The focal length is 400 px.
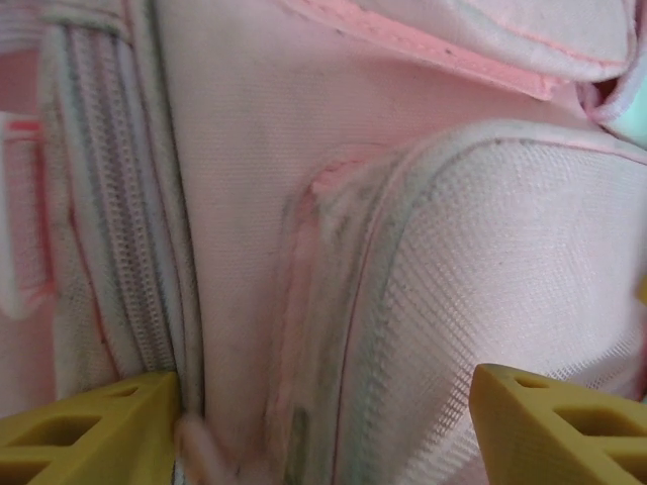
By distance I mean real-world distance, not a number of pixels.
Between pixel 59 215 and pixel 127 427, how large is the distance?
0.143 feet

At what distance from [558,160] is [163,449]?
12.0 cm

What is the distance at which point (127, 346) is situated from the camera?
0.086 metres

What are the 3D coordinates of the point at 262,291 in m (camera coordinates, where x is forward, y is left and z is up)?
(0.094, 0.014, -0.012)

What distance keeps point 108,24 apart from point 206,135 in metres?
0.027

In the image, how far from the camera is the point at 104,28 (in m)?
0.076

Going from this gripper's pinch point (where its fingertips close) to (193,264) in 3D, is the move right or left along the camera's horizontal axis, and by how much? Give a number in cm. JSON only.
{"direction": "left", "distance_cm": 3.1}

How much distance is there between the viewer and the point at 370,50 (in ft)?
0.330

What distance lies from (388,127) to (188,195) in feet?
0.182

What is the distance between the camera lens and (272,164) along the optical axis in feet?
0.295

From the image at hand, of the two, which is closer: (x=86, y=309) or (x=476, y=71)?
(x=86, y=309)

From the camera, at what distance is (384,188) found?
8.5 cm

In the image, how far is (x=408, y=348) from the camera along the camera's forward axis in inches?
3.47

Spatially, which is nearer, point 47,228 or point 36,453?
point 36,453

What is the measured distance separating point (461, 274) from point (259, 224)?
49 mm

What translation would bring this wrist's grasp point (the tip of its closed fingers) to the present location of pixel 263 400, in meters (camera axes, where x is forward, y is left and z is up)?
(0.004, 0.016, -0.004)

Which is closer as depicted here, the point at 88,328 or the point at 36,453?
the point at 36,453

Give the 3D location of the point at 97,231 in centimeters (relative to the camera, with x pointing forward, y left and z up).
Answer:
(8.0, 4.5, 0.2)

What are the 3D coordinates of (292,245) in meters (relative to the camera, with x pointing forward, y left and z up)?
(0.095, 0.007, -0.001)

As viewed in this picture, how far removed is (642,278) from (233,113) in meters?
0.158

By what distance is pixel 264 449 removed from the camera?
0.097m

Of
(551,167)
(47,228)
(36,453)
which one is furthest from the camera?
(551,167)

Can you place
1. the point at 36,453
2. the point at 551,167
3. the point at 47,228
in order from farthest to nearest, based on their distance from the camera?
1. the point at 551,167
2. the point at 47,228
3. the point at 36,453

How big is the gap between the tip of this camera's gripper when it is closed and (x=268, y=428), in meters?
0.019

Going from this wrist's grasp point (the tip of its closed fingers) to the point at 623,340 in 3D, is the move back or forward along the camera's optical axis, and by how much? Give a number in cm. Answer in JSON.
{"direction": "forward", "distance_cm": 5.3}

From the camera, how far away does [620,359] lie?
145 mm

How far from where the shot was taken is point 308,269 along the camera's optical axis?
92mm
